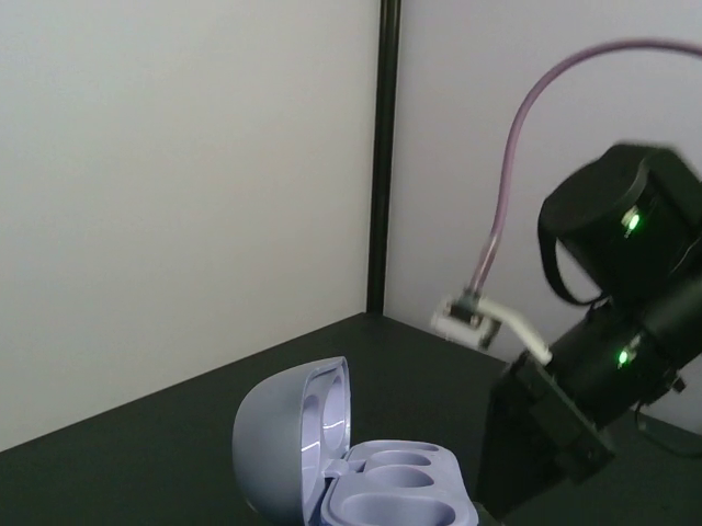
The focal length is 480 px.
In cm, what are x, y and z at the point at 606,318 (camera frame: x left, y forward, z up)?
(-14.3, 25.5, -3.1)

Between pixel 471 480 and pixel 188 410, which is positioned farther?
pixel 188 410

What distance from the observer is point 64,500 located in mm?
524

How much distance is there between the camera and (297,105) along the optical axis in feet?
2.709

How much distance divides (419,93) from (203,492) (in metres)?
0.757

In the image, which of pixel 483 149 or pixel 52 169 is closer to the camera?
pixel 52 169

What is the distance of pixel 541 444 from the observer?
0.873 feet

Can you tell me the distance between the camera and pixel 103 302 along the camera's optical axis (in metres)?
0.677

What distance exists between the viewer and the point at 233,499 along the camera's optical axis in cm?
52.4

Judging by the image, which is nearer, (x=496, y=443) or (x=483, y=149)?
(x=496, y=443)

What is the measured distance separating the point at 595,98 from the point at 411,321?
0.572 metres

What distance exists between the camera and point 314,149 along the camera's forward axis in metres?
0.874

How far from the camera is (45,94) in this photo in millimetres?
570

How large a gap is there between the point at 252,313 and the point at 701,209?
742 mm

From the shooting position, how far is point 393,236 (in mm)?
1042

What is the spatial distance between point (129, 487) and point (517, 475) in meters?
0.446

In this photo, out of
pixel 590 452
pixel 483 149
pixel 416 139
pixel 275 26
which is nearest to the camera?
pixel 590 452

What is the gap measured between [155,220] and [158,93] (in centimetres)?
17.2

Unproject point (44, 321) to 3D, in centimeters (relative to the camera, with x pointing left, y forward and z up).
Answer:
(38.2, 63.0, -7.4)

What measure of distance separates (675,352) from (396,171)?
31.52 inches

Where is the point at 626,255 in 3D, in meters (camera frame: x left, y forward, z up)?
(-0.135, 0.222, 0.004)

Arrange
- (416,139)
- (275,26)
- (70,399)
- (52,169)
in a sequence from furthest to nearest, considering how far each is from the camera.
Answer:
1. (416,139)
2. (275,26)
3. (70,399)
4. (52,169)

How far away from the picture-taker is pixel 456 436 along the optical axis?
2.073ft
